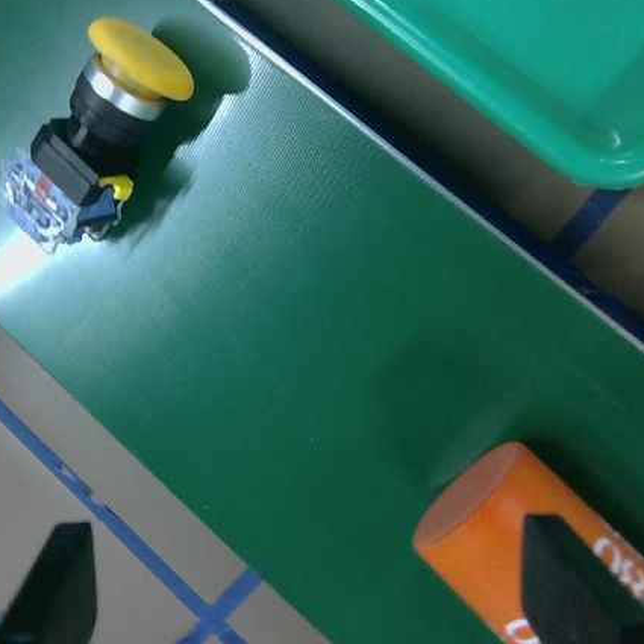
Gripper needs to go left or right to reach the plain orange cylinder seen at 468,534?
Aligning the TCP with the plain orange cylinder seen at 468,534 requires a shift to the right.
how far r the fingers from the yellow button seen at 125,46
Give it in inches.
The yellow button seen at 125,46 sits 6.2 inches from the gripper's fingertips.
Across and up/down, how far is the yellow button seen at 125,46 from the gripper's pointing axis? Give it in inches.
The alignment correction needed for the yellow button seen at 125,46 in the gripper's frame is 2.1 inches to the left and 4.9 inches up.
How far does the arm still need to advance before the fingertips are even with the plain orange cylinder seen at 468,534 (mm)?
In the pointing direction, the distance still to close between the jaws and the plain orange cylinder seen at 468,534 is 47 millimetres.
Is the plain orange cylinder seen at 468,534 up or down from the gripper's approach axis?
In the gripper frame, the vertical direction toward the plain orange cylinder seen at 468,534 is down.
